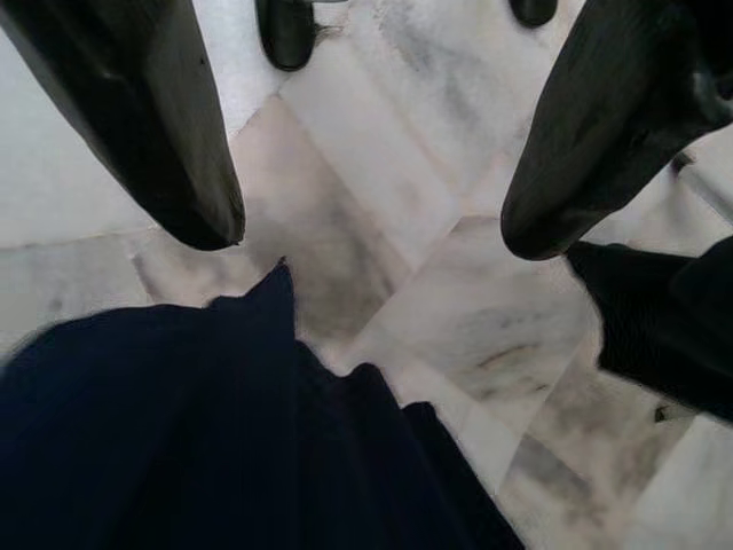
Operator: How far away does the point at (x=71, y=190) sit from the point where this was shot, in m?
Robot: 0.573 m or so.
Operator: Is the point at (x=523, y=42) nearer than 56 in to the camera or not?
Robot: Yes.
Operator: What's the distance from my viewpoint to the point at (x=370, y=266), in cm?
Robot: Roughly 67.2 cm.
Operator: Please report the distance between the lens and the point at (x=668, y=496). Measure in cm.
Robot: That's 90.4 cm.
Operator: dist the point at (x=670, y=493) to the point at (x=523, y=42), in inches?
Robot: I'd say 35.4 in.
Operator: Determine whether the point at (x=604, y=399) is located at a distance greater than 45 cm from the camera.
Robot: Yes.
